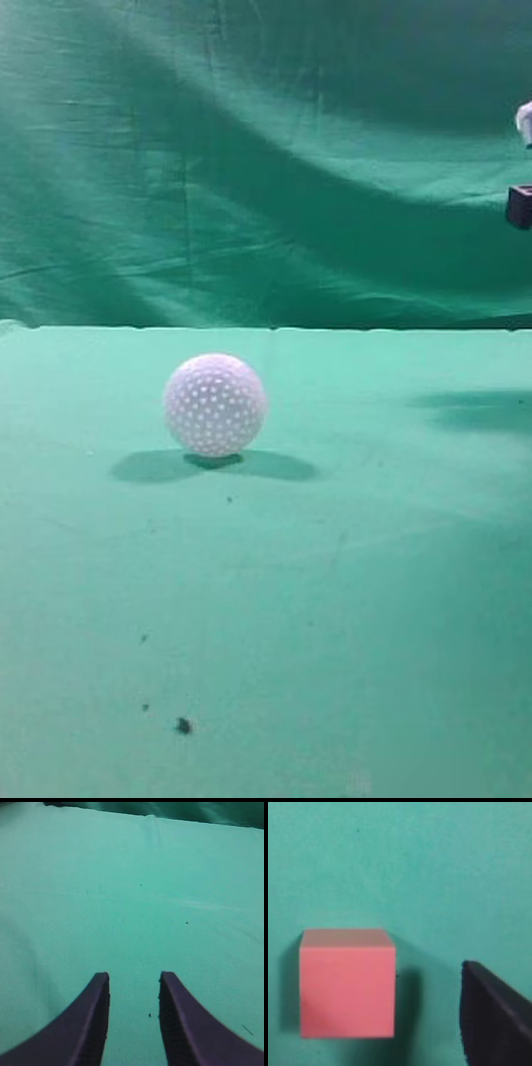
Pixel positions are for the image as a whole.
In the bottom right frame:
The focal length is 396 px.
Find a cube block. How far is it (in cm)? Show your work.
Pixel: (346, 982)
Edge pixels: (347, 929), (347, 1037)
Apparent span = 1037 - 929 = 108 px
True span: about 4.2 cm
Distance = focal length * true span / apparent span = 396 * 4.2 / 108 = 15.4 cm
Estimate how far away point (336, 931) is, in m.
0.165
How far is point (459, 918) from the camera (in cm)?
17.5
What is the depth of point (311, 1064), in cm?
17.8
